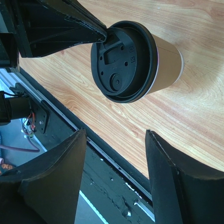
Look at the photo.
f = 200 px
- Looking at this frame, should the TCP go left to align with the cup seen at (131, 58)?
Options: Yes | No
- No
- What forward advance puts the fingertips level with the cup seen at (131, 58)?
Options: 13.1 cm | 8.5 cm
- 8.5 cm
